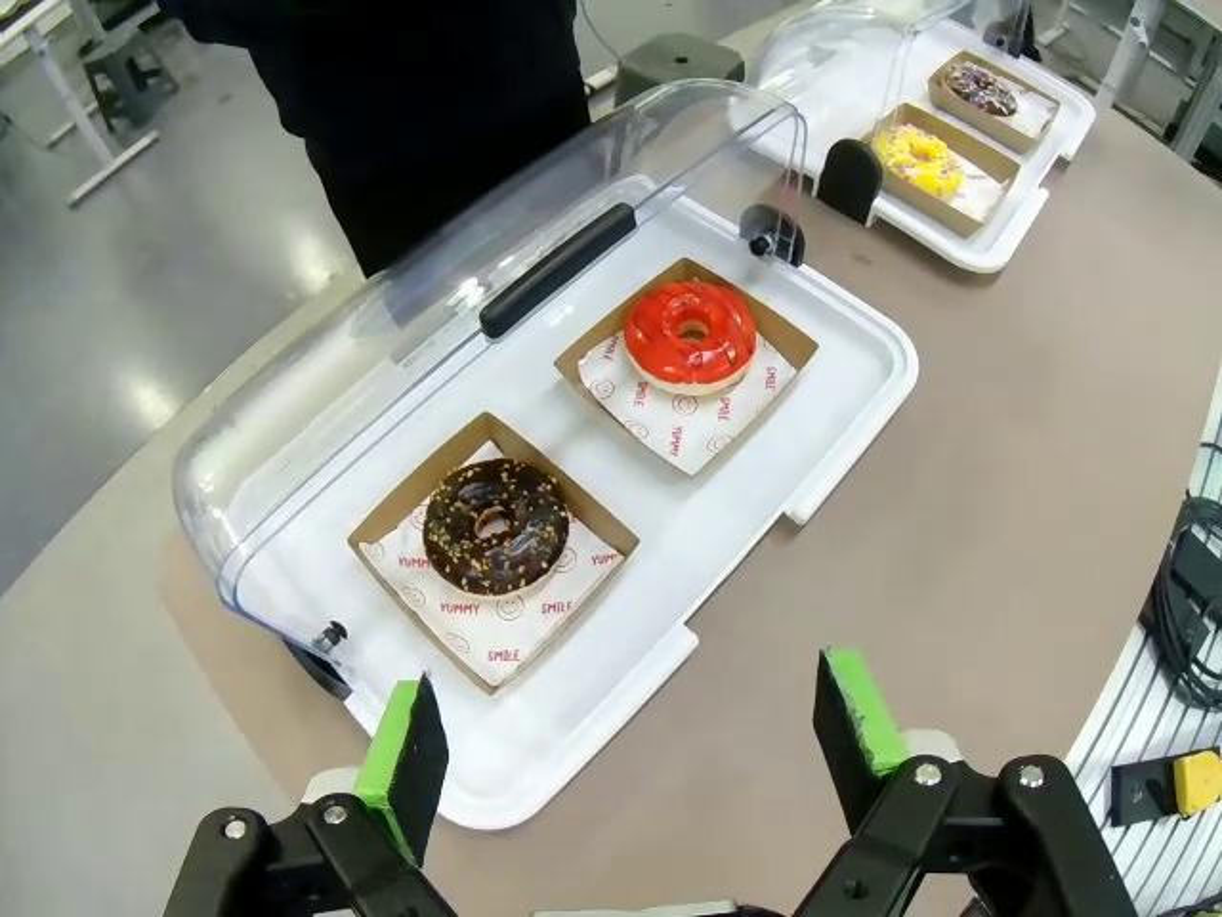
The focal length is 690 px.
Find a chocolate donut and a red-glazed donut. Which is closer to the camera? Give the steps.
Chocolate donut: at (506, 491), depth ≈ 43.4 cm
Red-glazed donut: at (690, 333), depth ≈ 50.9 cm
Comparison: 43.4 < 50.9
Answer: chocolate donut
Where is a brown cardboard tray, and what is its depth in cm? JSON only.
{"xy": [485, 428], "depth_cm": 46.3}
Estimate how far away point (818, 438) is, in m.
0.473
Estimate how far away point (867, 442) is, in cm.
44.8
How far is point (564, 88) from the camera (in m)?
0.686
